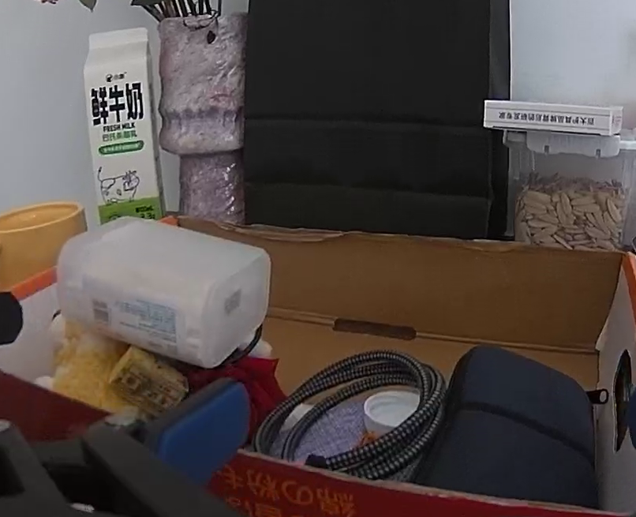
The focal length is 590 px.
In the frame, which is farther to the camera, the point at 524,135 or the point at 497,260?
the point at 524,135

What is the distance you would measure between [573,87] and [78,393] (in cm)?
51.6

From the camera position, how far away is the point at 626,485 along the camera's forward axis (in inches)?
6.66

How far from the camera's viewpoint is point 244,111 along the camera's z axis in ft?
1.935

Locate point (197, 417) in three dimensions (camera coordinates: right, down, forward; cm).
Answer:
(-2.4, 3.1, 11.0)

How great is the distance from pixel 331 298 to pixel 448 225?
0.538 ft

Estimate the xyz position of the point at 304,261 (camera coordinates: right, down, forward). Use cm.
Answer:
(-0.9, 0.2, 40.4)

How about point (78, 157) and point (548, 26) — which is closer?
point (548, 26)

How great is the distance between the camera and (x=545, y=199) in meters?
0.465

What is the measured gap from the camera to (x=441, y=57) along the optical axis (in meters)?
0.477

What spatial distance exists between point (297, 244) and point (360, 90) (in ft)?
0.639

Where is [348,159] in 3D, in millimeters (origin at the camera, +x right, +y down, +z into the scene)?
(27, -92, 547)

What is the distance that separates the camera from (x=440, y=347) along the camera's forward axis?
0.368 meters

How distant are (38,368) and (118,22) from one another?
24.12 inches

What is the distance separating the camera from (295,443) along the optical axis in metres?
0.253

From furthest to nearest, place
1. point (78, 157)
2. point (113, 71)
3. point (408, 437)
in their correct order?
point (78, 157), point (113, 71), point (408, 437)

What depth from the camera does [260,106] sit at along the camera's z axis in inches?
22.68

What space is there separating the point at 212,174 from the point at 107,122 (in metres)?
0.131

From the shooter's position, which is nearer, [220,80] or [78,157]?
[220,80]

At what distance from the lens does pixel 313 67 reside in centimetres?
54.0

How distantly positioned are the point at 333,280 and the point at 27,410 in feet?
0.760

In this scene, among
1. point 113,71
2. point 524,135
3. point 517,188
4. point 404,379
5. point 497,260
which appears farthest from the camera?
point 113,71

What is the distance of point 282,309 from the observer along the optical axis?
427 mm
